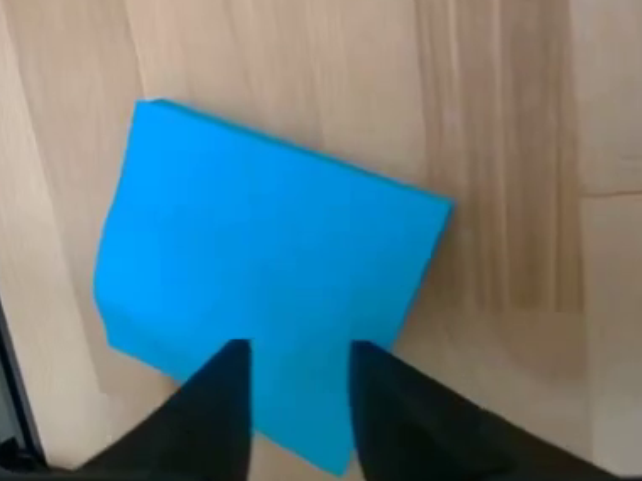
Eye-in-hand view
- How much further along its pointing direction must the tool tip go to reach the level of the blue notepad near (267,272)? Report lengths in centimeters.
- Looks like 1.8 cm.
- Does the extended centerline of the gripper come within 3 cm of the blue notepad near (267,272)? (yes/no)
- yes
